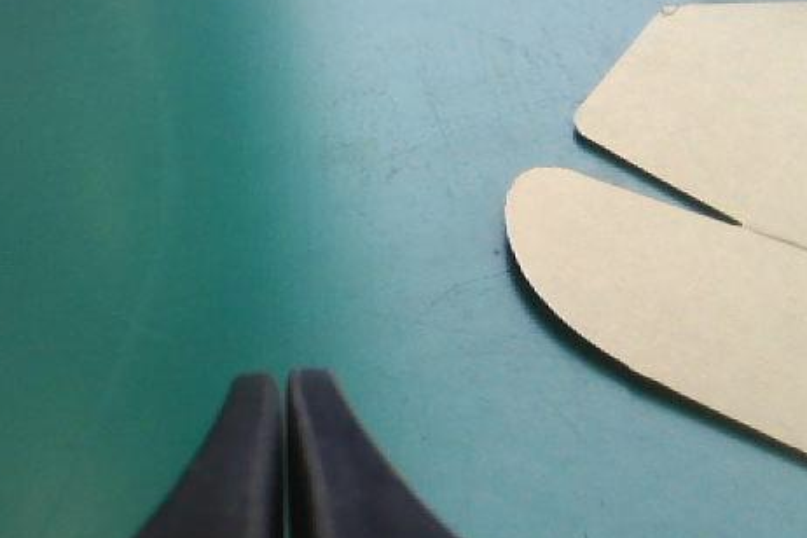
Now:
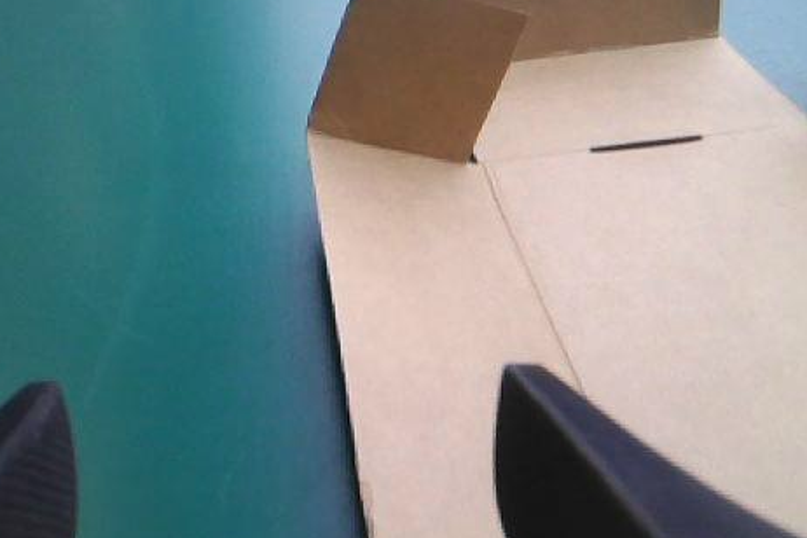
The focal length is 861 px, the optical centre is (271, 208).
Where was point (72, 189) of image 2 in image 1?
[85, 187]
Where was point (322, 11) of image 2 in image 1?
out of view
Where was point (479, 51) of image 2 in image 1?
moved
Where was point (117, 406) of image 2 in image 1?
[136, 406]
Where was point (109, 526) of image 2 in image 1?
[130, 531]
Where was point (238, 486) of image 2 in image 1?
hidden
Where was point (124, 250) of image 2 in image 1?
[139, 246]
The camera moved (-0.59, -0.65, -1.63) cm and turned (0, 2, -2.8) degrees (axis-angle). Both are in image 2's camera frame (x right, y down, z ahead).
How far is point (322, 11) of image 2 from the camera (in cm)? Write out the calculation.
Match in image 1: out of view, so can't triangulate
Depth by eye ≈ 63.9 cm
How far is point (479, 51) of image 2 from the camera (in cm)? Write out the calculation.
Match in image 1: it moved, so can't triangulate
Depth by eye ≈ 42.3 cm
